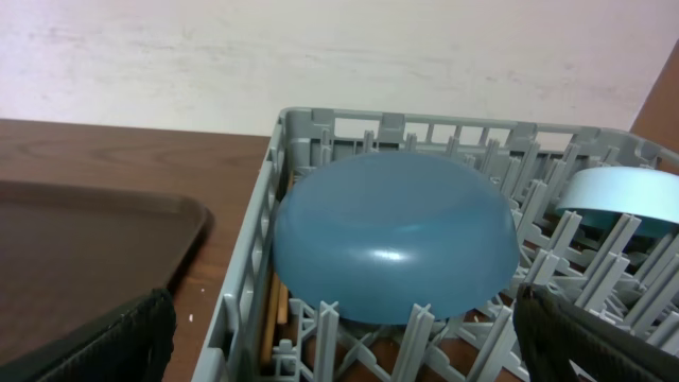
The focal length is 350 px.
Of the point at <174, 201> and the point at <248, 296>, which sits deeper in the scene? point at <174, 201>
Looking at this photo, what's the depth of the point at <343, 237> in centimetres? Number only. 22.3
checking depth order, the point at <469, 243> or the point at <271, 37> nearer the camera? point at <469, 243>
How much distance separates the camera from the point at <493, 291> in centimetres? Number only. 21.6
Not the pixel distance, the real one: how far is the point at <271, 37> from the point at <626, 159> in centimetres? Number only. 53.6
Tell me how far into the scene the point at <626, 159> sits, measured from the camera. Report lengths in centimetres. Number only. 46.1
